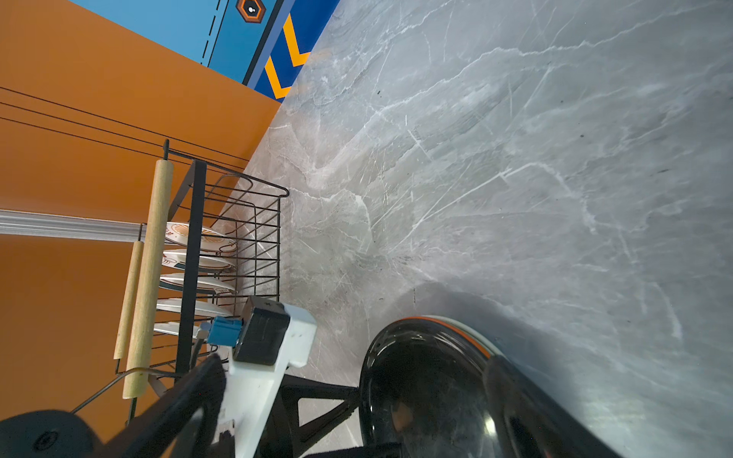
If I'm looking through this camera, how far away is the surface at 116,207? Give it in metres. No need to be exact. Roughly 0.75 m.
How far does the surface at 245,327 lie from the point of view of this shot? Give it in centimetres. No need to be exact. Roughly 15 cm.
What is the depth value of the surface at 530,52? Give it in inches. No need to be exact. Roughly 8 in.
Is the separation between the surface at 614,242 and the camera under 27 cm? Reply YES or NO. YES.
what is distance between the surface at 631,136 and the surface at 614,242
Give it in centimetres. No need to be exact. Roughly 6 cm.
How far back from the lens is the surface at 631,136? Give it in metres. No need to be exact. Roughly 0.15 m.
